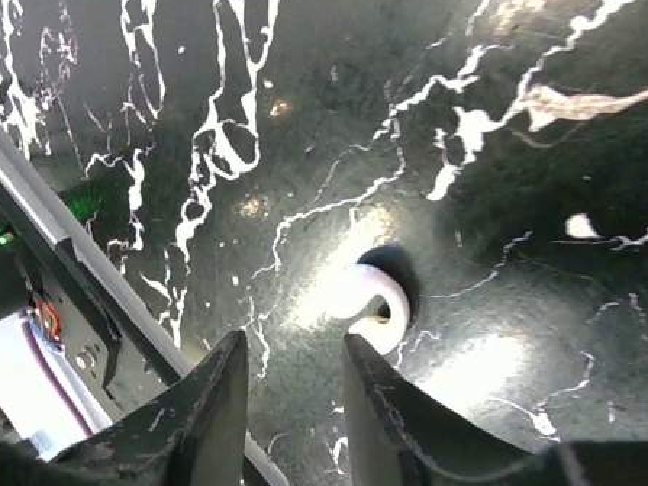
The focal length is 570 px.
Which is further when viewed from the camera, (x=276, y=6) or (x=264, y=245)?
(x=264, y=245)

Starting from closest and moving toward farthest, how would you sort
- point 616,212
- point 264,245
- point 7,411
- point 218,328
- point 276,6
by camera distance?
point 616,212
point 276,6
point 264,245
point 218,328
point 7,411

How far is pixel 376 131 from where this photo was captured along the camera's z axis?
14.6 cm

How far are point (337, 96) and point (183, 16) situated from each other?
0.063m

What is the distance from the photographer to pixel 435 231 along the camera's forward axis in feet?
0.481

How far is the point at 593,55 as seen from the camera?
4.20 inches

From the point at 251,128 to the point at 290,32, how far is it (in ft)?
0.115

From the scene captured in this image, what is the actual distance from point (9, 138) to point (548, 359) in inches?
12.13

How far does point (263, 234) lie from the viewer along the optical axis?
195mm

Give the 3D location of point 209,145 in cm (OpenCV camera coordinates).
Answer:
(-4.0, -3.3, 19.5)

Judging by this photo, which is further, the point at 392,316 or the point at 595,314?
the point at 392,316

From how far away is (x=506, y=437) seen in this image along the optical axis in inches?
6.27

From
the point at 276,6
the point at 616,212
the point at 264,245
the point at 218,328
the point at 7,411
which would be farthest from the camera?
the point at 7,411

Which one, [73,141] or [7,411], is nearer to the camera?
[73,141]

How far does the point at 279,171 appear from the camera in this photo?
177 millimetres

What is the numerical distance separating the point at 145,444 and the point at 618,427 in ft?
0.370

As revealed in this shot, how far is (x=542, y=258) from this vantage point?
0.426 feet

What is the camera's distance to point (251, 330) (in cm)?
22.7

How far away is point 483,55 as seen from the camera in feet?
0.394

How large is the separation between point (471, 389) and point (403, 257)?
0.139ft

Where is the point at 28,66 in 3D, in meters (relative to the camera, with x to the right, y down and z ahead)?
(-0.140, -0.084, 0.263)

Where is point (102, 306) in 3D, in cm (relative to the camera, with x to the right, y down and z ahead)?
(-13.1, 3.8, 32.7)
